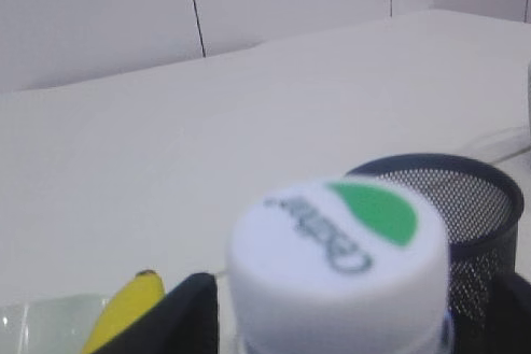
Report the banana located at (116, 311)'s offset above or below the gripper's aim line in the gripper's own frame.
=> For the arm to point straight at the banana located at (116, 311), its up/down shift in gripper coordinates is 6.3 centimetres down.
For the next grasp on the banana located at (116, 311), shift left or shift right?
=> For alignment with the banana located at (116, 311), the direction of travel is left.
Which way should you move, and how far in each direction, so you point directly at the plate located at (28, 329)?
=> In its own frame, the gripper should go toward the plate located at (28, 329) by 15.2 centimetres to the left and 9.0 centimetres down.
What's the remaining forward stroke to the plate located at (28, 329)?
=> Counting only the direction the gripper points, the plate located at (28, 329) is ahead of the jaw tips by 10.9 centimetres.
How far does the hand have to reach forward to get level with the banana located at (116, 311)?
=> In the pointing direction, the distance still to close between the jaws and the banana located at (116, 311) is 8.6 centimetres.
